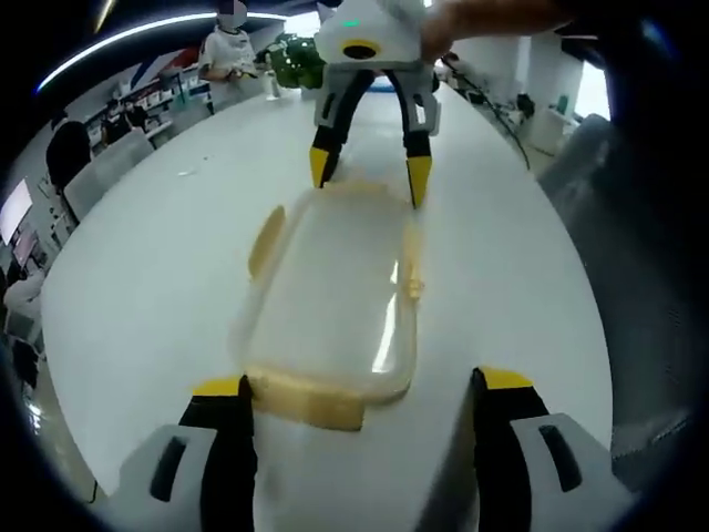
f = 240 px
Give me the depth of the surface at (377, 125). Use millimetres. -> Looks like 394 mm.
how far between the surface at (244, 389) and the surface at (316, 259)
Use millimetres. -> I get 109 mm.
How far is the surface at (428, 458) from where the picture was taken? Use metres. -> Roughly 0.088 m from the viewpoint.
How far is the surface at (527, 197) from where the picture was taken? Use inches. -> Estimated at 9.4 in.
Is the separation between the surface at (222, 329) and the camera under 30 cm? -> yes
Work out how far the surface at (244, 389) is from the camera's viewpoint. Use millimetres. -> It's about 88 mm away.
